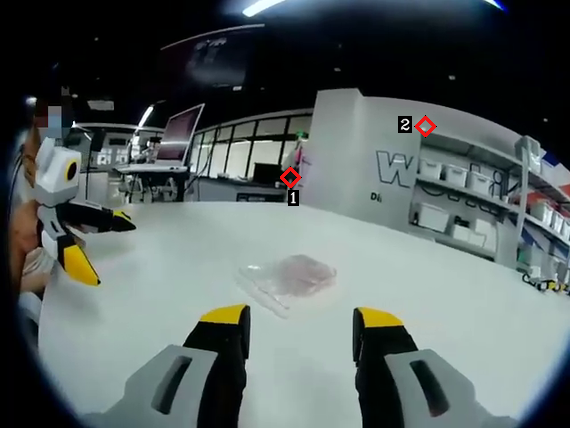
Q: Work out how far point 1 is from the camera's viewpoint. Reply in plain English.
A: It's 2.8 meters away.
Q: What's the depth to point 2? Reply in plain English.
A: The camera is 2.0 meters from point 2.
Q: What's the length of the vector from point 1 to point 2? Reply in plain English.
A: They're about 2.2 meters apart.
